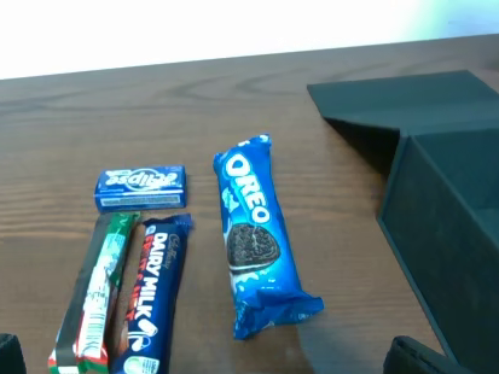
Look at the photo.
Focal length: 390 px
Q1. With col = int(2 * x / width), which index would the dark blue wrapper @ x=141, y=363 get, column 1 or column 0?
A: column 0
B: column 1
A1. A

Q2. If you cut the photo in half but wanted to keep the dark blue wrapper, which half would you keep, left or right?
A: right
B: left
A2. B

